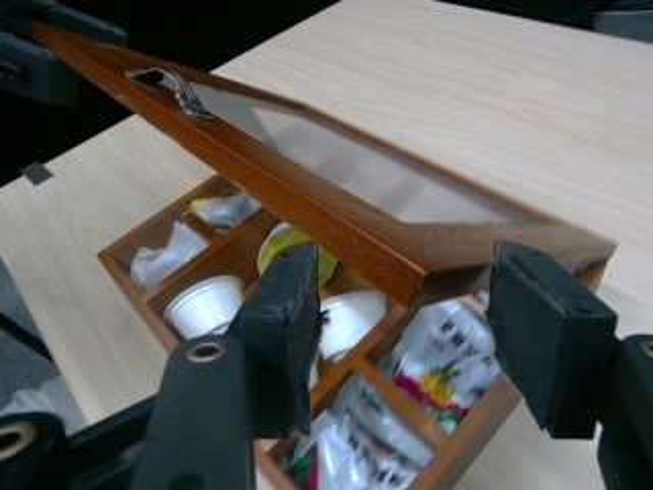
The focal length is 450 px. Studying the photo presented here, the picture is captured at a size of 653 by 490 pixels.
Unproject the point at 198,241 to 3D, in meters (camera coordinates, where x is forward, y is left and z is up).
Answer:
(0.313, 0.086, 0.002)

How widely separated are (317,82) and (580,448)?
0.442 meters

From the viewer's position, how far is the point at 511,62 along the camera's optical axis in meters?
0.462

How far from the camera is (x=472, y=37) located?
1.687 feet

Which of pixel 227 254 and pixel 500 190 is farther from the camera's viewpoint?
pixel 500 190

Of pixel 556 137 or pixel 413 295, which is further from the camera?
pixel 556 137

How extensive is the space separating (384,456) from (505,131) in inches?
12.18

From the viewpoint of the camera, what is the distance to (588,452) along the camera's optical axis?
0.213 meters

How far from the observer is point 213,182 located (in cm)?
34.4

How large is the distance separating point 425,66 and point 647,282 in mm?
333

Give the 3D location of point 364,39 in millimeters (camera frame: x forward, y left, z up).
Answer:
(567, -49, 264)

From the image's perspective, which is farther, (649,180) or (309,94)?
(309,94)

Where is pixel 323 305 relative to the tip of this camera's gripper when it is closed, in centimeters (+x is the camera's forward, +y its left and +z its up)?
(13.8, 2.0, -2.7)

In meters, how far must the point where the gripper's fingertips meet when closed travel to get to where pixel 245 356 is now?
0.054

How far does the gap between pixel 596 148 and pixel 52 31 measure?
1.262ft

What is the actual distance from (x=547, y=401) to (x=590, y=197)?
0.995 ft

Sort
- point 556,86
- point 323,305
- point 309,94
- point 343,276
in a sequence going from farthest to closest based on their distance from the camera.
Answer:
point 309,94 > point 556,86 > point 343,276 > point 323,305

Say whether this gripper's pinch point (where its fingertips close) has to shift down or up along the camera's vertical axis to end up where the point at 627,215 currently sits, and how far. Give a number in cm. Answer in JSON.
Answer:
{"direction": "up", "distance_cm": 2.8}

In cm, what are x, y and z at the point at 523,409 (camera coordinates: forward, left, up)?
(23.4, -10.8, -9.0)

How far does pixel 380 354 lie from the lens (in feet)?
0.746

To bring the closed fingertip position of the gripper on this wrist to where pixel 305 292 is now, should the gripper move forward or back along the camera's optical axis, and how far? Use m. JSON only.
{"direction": "back", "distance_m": 0.032}

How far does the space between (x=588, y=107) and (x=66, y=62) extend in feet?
1.319

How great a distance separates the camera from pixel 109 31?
0.266m

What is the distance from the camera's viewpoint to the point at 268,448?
7.89 inches

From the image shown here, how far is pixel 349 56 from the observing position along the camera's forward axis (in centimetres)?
54.3

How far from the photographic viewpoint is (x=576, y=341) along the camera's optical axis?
0.215 ft

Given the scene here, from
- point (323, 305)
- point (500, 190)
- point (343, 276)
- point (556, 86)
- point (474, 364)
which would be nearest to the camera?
point (474, 364)
